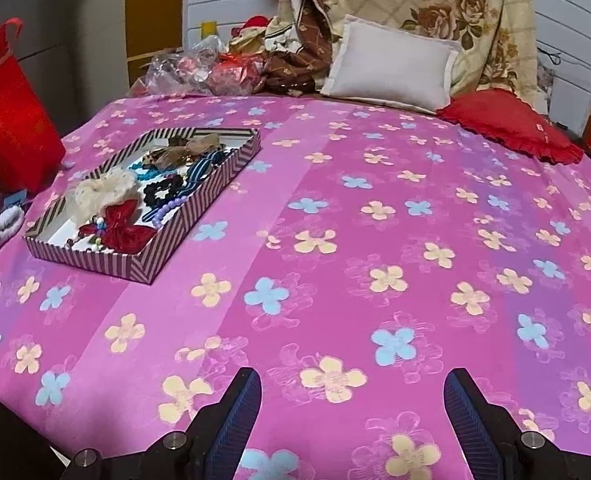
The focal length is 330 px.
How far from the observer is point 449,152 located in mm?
579

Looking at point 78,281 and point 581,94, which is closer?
point 78,281

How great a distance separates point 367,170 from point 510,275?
0.265 meters

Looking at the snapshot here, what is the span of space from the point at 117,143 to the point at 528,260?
0.789 m

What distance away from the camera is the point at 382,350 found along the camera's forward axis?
0.240 m

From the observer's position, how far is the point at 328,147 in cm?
56.0

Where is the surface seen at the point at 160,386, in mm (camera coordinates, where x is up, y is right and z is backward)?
(-105, -106, -218)

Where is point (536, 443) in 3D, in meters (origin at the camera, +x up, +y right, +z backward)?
(-0.049, 0.058, -0.053)

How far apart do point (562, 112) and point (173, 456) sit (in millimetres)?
1577

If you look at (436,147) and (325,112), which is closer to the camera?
(436,147)

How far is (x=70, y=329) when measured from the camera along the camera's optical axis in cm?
25.8

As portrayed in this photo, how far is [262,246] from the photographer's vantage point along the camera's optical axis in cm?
34.3

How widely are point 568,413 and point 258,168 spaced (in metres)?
0.490

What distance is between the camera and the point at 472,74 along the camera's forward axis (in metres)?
0.949

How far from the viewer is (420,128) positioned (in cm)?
68.5

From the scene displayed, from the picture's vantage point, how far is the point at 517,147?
0.644 meters

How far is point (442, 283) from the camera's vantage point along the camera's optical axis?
0.298m

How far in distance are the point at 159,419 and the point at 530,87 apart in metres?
1.304

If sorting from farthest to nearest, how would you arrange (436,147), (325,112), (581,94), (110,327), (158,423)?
(581,94), (325,112), (436,147), (110,327), (158,423)

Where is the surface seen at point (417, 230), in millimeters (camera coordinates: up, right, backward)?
(14, 142, -368)

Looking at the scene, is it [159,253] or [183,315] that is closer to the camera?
[183,315]

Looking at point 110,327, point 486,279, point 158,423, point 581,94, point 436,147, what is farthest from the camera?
point 581,94

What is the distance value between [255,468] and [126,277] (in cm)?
22.4
